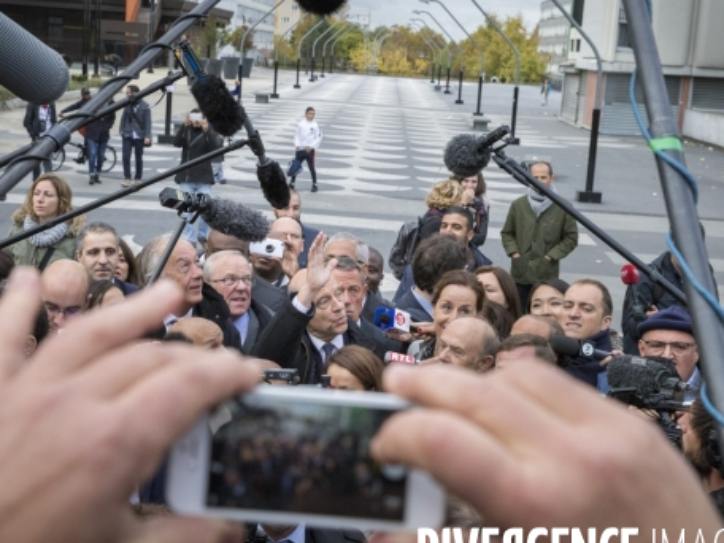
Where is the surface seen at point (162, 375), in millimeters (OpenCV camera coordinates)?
(-158, 82, 845)

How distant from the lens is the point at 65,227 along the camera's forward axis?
8183 millimetres

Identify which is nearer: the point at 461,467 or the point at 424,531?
the point at 461,467

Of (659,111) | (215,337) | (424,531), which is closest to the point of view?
(424,531)

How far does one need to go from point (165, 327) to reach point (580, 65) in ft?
144

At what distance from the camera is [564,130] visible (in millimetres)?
45810

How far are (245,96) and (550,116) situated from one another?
1582 cm

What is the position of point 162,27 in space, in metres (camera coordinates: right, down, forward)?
(-14.85, -18.17, 79.31)

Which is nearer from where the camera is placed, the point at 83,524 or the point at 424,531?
the point at 83,524

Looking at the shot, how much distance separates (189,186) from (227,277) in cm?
1038

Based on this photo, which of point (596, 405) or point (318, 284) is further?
point (318, 284)

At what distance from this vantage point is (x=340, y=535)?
351 centimetres

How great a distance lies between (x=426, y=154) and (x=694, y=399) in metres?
27.3

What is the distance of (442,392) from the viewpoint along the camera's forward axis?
2.85 feet

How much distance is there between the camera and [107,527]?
85 centimetres

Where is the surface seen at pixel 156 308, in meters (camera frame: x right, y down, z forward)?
(-0.17, 0.03, 0.91)

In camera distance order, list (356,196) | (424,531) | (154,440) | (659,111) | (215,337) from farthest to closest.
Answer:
(356,196) > (215,337) > (659,111) > (424,531) > (154,440)

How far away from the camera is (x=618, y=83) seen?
1768 inches

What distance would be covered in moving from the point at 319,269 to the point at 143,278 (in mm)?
2007

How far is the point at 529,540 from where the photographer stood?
90cm

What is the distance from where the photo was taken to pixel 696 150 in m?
38.8

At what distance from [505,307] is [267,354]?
2376 millimetres

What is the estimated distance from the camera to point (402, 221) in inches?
743
